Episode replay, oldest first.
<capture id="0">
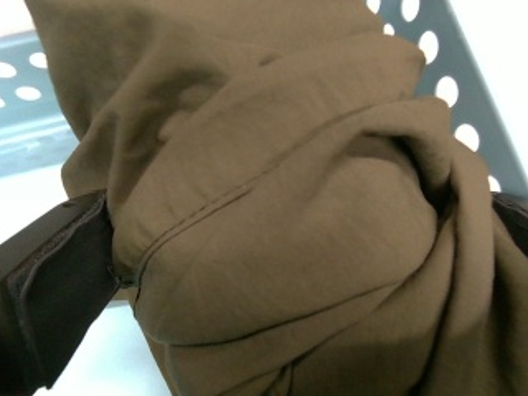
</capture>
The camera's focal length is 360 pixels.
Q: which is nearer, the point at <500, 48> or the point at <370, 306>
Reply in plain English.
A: When the point at <500, 48> and the point at <370, 306> are compared by distance to the camera, the closer is the point at <370, 306>.
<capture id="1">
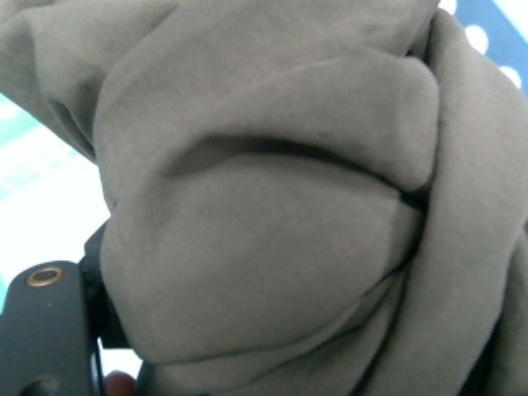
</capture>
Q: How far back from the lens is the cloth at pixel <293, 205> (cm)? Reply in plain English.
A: The cloth at pixel <293, 205> appears at a camera distance of 6.1 cm.
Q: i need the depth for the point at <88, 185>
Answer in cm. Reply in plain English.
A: The point at <88, 185> lies at roughly 17.1 cm from the camera.
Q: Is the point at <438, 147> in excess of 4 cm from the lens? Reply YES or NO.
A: YES.
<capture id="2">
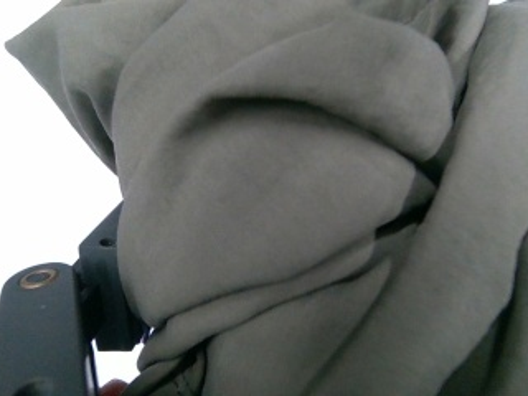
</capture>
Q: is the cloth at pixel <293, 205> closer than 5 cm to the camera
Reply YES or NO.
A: NO.
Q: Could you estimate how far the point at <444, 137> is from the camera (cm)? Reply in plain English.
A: The point at <444, 137> sits 6.2 cm from the camera.
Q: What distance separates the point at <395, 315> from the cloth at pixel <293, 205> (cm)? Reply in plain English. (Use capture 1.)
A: The real-world distance between the point at <395, 315> and the cloth at pixel <293, 205> is approximately 2.5 cm.
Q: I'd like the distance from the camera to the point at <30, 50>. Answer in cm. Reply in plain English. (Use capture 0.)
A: The distance from the camera to the point at <30, 50> is 12.6 cm.
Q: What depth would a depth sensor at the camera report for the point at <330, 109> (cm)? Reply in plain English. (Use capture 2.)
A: The camera depth at the point at <330, 109> is 6.3 cm.
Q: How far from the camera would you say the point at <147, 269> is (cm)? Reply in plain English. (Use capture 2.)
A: The distance between the lens and the point at <147, 269> is 7.4 cm.
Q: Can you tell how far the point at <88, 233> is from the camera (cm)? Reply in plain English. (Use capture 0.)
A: The point at <88, 233> is at a depth of 7.6 cm.
